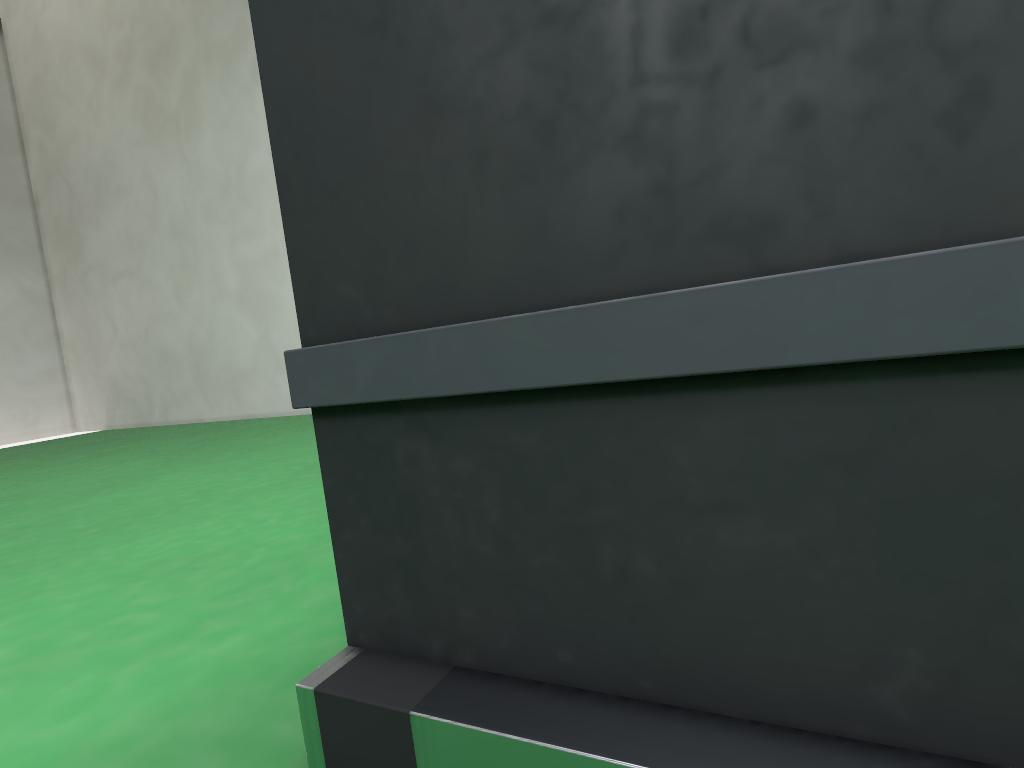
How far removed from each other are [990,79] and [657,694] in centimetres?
39.1

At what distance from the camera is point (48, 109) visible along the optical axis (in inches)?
209.34

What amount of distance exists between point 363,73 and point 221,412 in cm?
485.4

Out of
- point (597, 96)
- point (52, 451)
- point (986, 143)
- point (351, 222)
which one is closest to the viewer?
point (986, 143)

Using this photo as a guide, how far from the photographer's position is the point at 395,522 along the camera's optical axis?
0.472m

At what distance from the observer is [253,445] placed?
277.6cm

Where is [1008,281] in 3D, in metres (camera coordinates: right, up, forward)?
(0.225, 0.046, 0.259)

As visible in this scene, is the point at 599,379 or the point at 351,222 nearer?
the point at 599,379

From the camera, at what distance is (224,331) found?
4.554m

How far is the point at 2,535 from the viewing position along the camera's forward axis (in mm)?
1513

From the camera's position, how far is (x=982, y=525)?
0.290m

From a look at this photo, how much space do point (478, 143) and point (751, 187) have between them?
183mm

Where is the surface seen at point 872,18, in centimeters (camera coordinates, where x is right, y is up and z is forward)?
(18.0, 18.3, 28.6)

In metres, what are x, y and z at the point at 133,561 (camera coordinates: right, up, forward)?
(-0.749, -0.351, 1.130)

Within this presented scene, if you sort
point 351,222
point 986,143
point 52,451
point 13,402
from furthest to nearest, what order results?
point 13,402
point 52,451
point 351,222
point 986,143

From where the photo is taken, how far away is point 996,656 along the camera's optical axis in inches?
11.59

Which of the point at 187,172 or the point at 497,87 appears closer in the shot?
the point at 497,87

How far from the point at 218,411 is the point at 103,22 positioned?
340.3 centimetres

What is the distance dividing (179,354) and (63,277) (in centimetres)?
185.5

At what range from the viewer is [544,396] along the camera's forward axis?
0.395 metres

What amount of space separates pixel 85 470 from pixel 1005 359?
3271mm

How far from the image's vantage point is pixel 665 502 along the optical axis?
365 mm

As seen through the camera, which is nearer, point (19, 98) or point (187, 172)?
point (187, 172)
